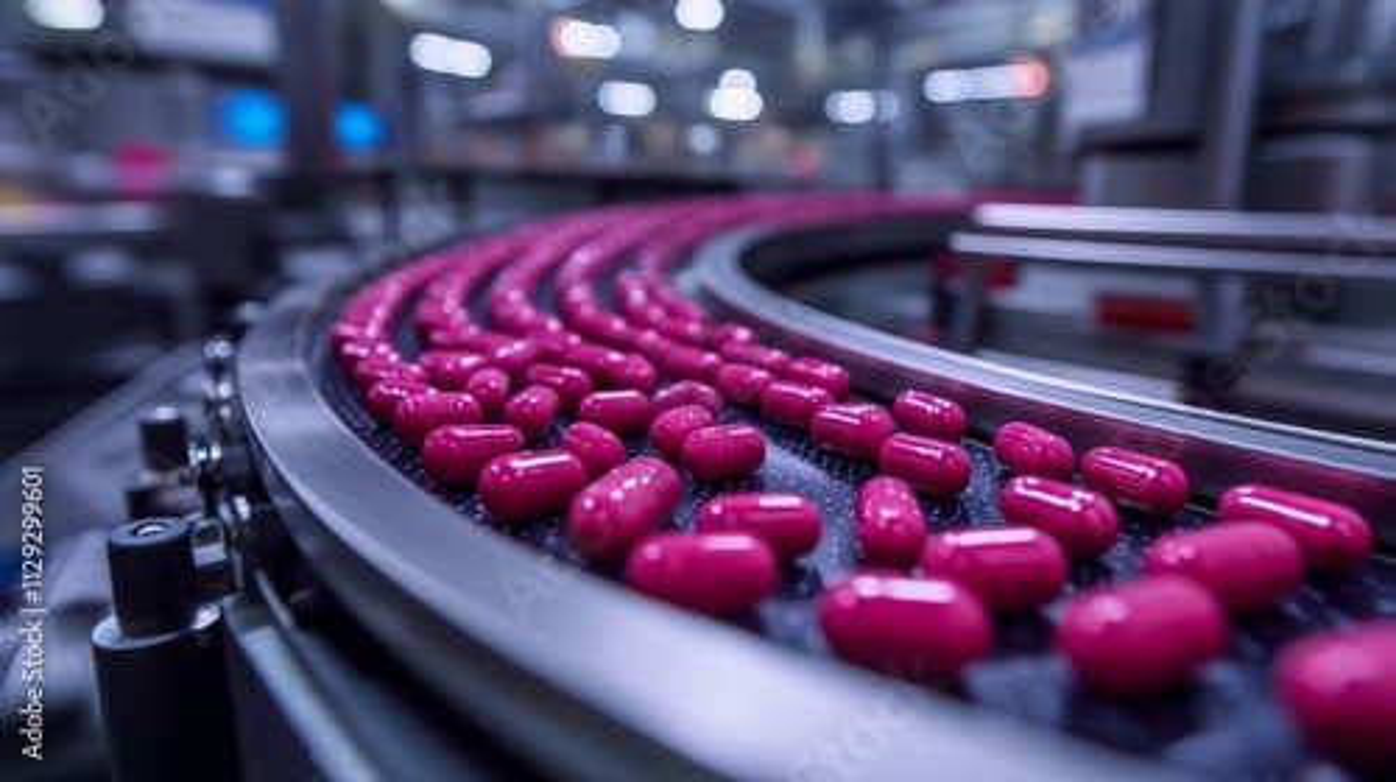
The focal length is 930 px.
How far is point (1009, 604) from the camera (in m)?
0.105
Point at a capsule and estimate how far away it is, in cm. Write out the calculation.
Location: (1140, 635)
Opposite edges: (1062, 649), (1224, 618)
Size in pixels = sqrt((1224 - 1062)^2 + (649 - 618)^2) = 165 px
Physical size: about 1.6 cm
Distance = focal length * physical size / size in pixels = 930 * 1.6 / 165 = 9.0 cm
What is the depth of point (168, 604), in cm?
11.8
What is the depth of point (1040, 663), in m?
0.098
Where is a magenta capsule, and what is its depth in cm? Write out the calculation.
Location: (906, 624)
Opposite edges: (819, 613), (989, 638)
Size in pixels = sqrt((989 - 819)^2 + (638 - 613)^2) = 172 px
Physical size: about 1.7 cm
Distance = focal length * physical size / size in pixels = 930 * 1.7 / 172 = 9.2 cm
